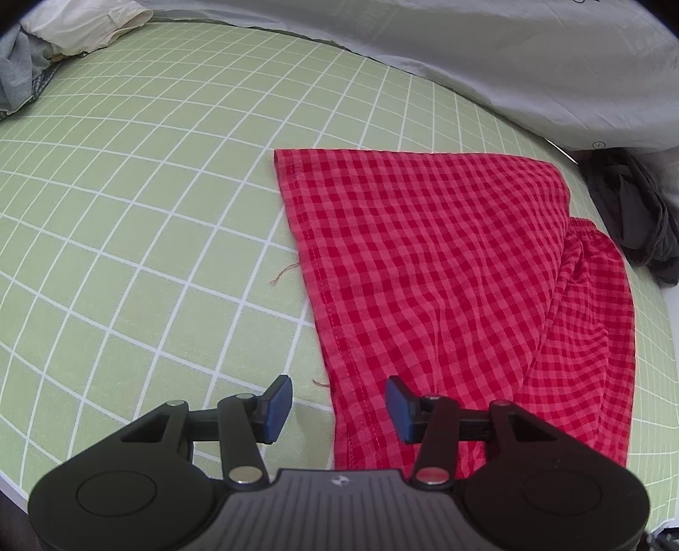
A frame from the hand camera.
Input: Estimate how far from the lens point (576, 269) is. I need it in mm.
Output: 280 mm
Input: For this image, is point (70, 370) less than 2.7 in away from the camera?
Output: No
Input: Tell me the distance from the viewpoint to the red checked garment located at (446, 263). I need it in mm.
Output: 237 mm
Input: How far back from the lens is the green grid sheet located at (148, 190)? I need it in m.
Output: 0.201 m
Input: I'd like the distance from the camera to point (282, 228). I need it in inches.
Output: 8.6 in
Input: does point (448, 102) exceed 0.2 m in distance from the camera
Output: Yes
